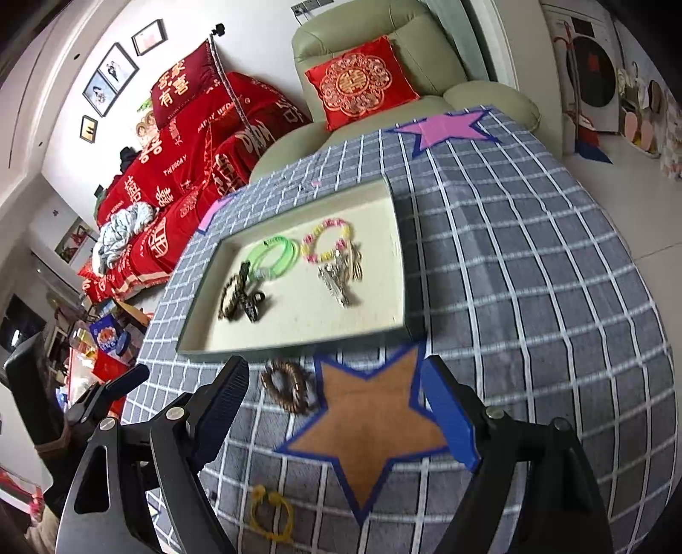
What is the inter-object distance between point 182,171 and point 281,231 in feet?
5.689

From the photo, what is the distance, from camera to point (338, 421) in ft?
0.640

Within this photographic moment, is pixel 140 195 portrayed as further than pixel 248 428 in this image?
Yes

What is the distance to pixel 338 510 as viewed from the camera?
0.149 metres

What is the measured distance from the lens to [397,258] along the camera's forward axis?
26.2 centimetres

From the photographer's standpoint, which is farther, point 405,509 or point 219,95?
point 219,95

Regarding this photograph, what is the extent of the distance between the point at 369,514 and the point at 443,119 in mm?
599

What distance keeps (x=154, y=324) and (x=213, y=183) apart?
948mm

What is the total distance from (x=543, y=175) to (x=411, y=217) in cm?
19.7

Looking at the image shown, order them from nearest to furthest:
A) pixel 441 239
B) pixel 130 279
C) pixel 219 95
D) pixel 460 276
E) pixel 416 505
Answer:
1. pixel 416 505
2. pixel 460 276
3. pixel 441 239
4. pixel 219 95
5. pixel 130 279

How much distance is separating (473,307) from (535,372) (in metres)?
0.076

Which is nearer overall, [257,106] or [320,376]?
[320,376]

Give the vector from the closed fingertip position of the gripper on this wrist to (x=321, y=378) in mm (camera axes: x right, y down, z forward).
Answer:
(-12, 41, 96)

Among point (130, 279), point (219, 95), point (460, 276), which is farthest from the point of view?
point (130, 279)

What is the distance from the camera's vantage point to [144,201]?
1.721 metres

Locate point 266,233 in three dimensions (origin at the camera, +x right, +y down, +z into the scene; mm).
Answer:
(-105, -90, 393)

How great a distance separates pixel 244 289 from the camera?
345 millimetres

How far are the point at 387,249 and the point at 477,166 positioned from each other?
0.622ft

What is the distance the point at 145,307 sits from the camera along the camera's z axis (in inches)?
73.09

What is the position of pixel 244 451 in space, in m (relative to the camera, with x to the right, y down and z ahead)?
(-0.087, 0.156, 0.210)

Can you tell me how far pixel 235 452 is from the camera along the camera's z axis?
0.701 feet

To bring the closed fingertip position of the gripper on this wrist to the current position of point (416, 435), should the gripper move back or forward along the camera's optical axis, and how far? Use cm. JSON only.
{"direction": "forward", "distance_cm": 3.3}

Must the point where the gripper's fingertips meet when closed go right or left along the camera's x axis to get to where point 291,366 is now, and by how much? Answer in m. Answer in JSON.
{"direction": "left", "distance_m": 0.040}

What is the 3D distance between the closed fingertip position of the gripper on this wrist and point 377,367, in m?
0.090

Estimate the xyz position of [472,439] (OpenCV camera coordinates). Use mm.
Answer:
(42, 45, 62)

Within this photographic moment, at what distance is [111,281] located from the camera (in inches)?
67.98

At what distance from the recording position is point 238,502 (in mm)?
178
